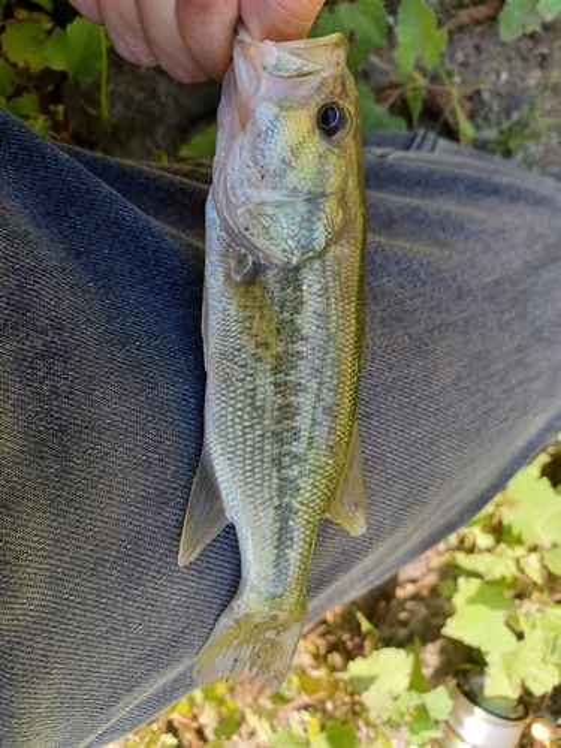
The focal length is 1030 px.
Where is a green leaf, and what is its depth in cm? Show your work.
Pixel: (480, 629)
Opposite edges: (449, 618), (515, 641)
Size in pixels = sqrt((515 - 449)^2 + (641 - 618)^2) = 70 px
Real size ≈ 4.2 cm
Depth = focal length * real size / size in pixels = 1030 * 4.2 / 70 = 61.8 cm
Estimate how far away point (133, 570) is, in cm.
40.1
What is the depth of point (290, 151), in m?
0.40
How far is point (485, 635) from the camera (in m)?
0.62
